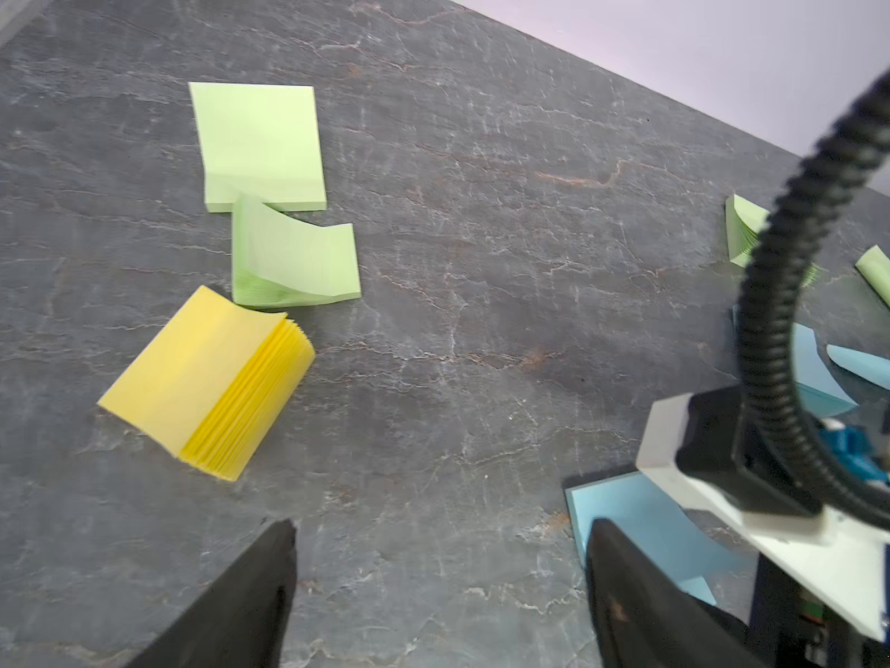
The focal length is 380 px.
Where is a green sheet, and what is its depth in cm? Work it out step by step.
Position in the image: (259, 142)
Opposite edges: (201, 152), (318, 139)
Apparent size = sqrt((318 - 201)^2 + (152 - 139)^2) = 118 px
Physical size ≈ 7.7 cm
Distance = focal length * physical size / apparent size = 380 * 7.7 / 118 = 24.8 cm
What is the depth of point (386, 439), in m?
0.226
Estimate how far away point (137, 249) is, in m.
0.232
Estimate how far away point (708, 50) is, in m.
0.429
